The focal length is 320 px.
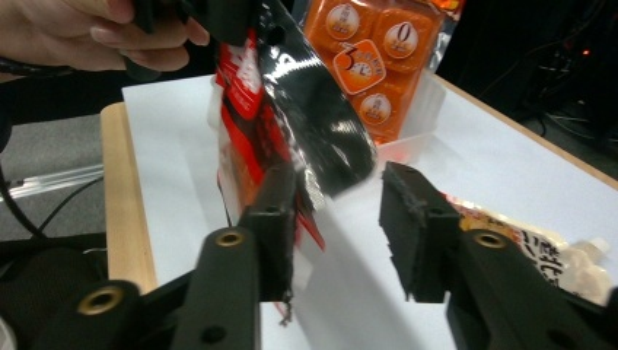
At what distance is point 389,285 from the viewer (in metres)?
0.27

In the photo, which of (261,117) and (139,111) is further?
(139,111)

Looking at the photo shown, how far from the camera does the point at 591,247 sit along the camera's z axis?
289 millimetres

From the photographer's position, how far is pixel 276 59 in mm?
129

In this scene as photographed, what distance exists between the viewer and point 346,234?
308 mm

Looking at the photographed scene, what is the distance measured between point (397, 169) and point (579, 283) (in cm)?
27.6

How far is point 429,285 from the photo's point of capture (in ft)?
0.26

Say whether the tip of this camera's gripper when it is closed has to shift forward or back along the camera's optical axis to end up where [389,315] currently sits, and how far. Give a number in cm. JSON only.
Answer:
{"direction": "forward", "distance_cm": 13.9}

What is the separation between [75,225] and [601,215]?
52.81 inches

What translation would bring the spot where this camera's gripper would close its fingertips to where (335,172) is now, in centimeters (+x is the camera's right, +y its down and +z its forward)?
(0.2, -0.7, 1.2)

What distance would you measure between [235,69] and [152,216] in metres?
0.23

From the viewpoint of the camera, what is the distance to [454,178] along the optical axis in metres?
0.38

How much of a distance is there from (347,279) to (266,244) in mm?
217

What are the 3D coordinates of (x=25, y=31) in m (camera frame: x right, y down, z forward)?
(-0.186, -0.094, 0.207)

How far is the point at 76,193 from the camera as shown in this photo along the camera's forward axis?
46.23 inches

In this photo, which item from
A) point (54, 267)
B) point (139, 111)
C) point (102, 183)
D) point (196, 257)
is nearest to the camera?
point (196, 257)

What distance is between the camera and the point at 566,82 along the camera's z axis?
63.72 inches

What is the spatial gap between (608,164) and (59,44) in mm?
1973

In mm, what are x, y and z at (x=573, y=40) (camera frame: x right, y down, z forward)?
(1298, -658, 1541)

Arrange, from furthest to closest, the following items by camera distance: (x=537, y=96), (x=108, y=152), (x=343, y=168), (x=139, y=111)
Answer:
(x=537, y=96)
(x=139, y=111)
(x=108, y=152)
(x=343, y=168)

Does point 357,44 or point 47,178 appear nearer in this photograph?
point 357,44

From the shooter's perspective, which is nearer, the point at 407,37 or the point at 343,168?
the point at 343,168

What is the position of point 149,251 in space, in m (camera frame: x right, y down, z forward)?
(-0.146, 0.071, 0.289)

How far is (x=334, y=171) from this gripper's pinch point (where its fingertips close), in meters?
0.01

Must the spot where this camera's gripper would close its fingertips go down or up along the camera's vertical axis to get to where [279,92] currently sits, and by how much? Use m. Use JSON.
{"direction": "up", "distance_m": 0.040}

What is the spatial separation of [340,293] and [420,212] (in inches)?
8.06

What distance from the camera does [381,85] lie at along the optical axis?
0.37 meters
